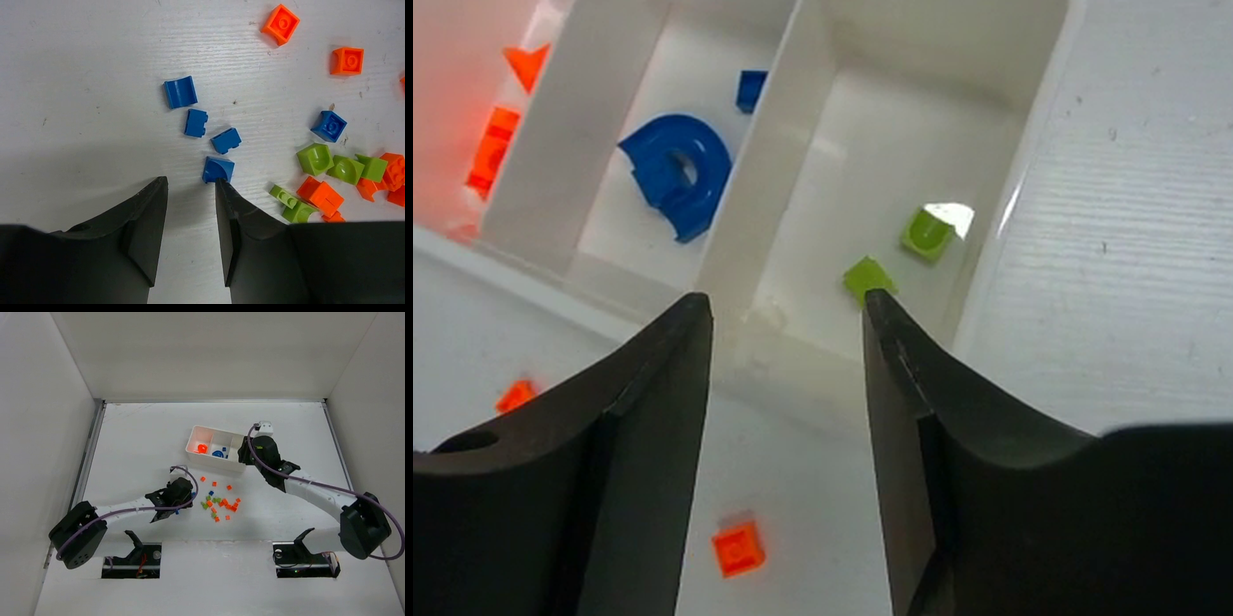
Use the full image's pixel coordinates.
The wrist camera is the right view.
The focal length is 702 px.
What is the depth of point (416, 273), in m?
0.336
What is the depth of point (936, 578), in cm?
6.4
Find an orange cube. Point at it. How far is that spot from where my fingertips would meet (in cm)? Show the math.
Where the fingertips would meet: pixel (785, 306), depth ≈ 14.9 cm
Orange cube: pixel (740, 550), depth ≈ 26.8 cm
Forward = object depth − fingertip depth = 26.8 − 14.9 = 11.9 cm
Right of the fingertips ≈ -2.2 cm
Down from the fingertips ≈ 10.9 cm
Straight-line distance = √(forward² + right² + down²) = √(11.9² + (-2.2)² + 10.9²) = 16.3 cm
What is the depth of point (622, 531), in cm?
7.9
